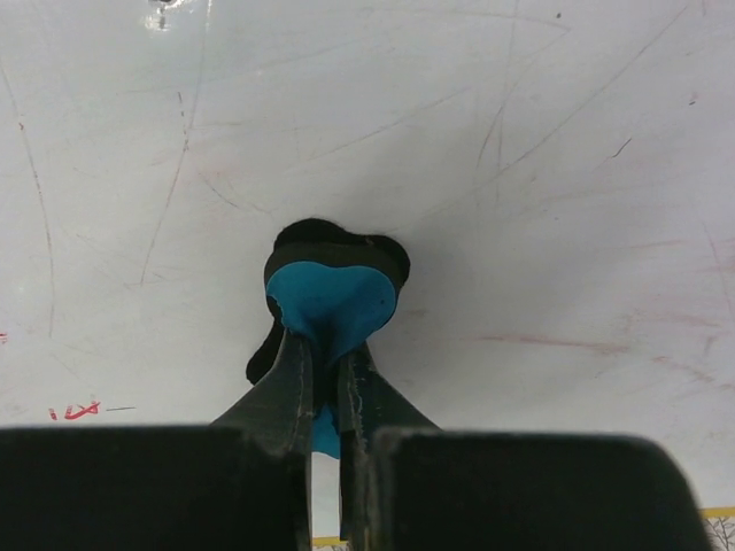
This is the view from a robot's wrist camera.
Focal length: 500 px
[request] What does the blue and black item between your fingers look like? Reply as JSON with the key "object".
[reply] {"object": "foam eraser"}
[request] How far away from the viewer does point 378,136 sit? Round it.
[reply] Approximately 5 in.
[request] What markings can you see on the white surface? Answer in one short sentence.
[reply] It has thin dark scratches, faint reddish smudges and a few small red marks.
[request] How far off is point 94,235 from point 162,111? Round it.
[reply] Approximately 2 in.
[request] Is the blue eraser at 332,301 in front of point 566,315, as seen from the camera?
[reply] Yep.
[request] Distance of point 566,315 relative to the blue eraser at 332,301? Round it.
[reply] Approximately 3 in.
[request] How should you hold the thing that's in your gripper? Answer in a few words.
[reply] Gently but firmly, without crushing it.
